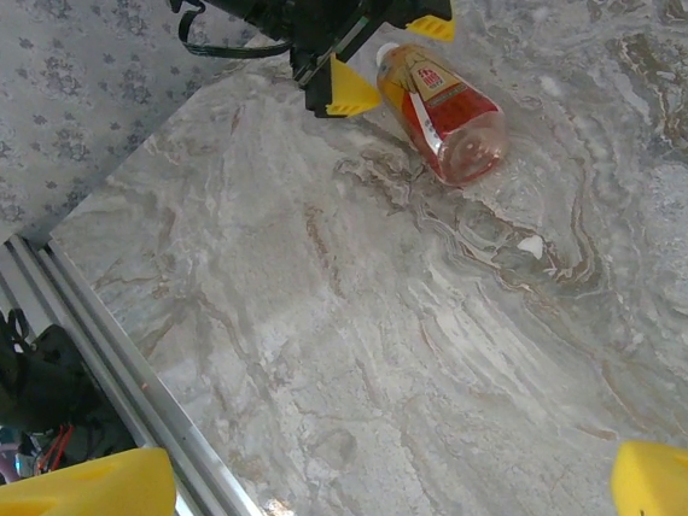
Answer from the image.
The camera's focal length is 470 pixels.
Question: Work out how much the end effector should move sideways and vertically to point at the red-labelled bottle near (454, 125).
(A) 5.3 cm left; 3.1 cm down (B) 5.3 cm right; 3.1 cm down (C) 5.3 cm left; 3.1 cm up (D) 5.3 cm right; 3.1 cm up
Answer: D

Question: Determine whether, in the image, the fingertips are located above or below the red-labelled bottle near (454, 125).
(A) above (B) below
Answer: B

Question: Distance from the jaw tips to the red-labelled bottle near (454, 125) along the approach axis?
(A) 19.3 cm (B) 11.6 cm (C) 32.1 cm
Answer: C

